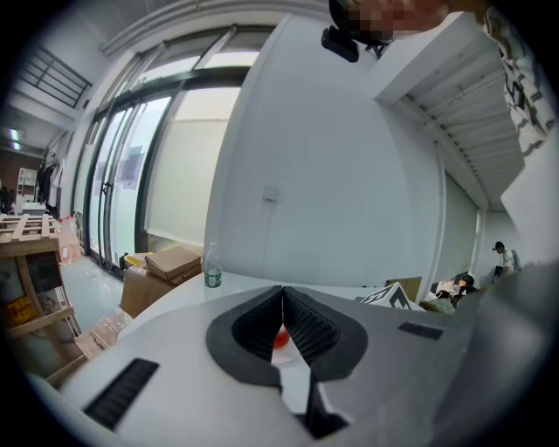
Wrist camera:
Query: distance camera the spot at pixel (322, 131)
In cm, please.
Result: Maybe 78.2 cm.
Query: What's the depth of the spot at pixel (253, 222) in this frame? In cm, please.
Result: Close to 76.6 cm.
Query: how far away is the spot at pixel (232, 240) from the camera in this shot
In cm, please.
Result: Around 75.8 cm.
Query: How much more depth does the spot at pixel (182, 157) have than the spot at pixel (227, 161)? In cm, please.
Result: That's about 28.3 cm.
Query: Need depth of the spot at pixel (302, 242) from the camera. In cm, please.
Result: 78.7 cm from the camera.
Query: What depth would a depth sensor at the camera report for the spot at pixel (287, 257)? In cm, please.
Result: The camera is 78.1 cm from the spot at pixel (287, 257).
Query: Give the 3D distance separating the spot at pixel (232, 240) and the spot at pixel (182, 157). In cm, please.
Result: About 101.2 cm apart.
